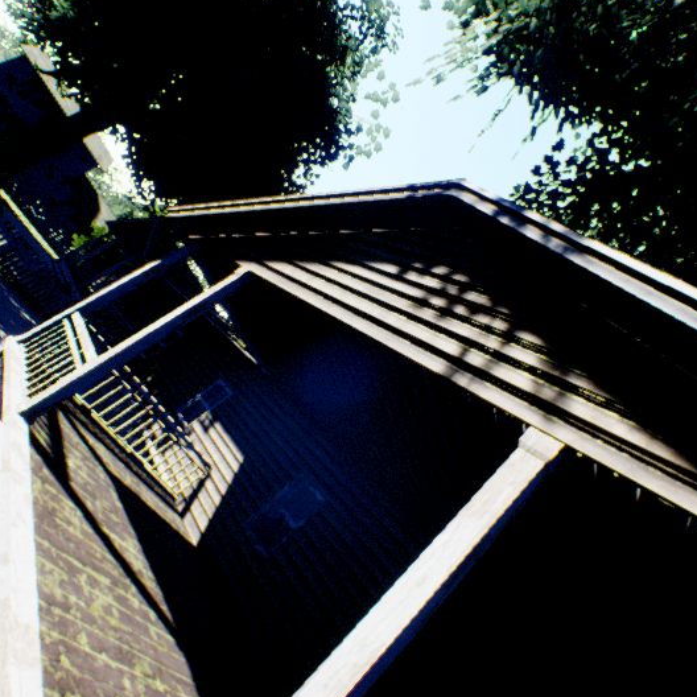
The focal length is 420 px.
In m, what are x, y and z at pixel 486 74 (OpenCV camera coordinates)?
(2.42, -4.80, 7.05)

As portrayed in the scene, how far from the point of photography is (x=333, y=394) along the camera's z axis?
6.99m

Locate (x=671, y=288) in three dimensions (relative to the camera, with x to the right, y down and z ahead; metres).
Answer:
(2.10, -0.39, 2.69)

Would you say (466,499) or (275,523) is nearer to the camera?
(466,499)

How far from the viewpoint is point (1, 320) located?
1141 cm

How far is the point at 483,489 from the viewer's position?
2765 mm

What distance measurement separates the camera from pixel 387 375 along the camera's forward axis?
178 inches

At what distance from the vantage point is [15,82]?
1456 inches

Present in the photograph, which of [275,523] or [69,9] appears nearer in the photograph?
[275,523]

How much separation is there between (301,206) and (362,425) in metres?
3.53

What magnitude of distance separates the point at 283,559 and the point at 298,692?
6480mm

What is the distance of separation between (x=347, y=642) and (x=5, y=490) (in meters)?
3.68

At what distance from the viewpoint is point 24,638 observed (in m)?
3.06

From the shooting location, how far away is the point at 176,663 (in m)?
5.01

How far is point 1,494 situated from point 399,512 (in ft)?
20.2

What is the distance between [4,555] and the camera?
3535 mm

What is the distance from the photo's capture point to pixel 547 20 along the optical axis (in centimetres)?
556

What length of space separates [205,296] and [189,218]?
260cm

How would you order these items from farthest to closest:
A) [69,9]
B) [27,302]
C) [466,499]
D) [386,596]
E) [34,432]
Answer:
1. [69,9]
2. [27,302]
3. [34,432]
4. [466,499]
5. [386,596]

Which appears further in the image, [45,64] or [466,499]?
[45,64]

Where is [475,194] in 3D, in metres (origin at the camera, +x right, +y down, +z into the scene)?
(1.46, -1.76, 4.68)

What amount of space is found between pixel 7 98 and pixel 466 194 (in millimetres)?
49899

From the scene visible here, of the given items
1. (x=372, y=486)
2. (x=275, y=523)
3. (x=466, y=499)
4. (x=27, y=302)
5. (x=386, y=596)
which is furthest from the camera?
(x=27, y=302)
